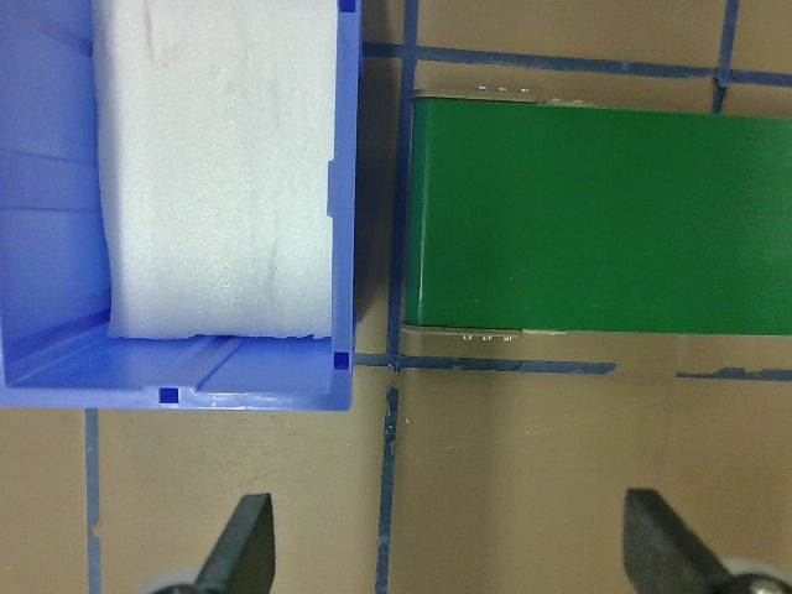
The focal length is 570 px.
**Question:** What lateral correction lines the TCP up with the blue bin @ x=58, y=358?
[a] right 0.229 meters
[b] left 0.229 meters
**Answer:** [b]

**Question:** how far in front of the tool tip is the blue bin, along the approach
[a] 0.374 meters
[b] 0.201 meters
[c] 0.696 meters
**Answer:** [b]

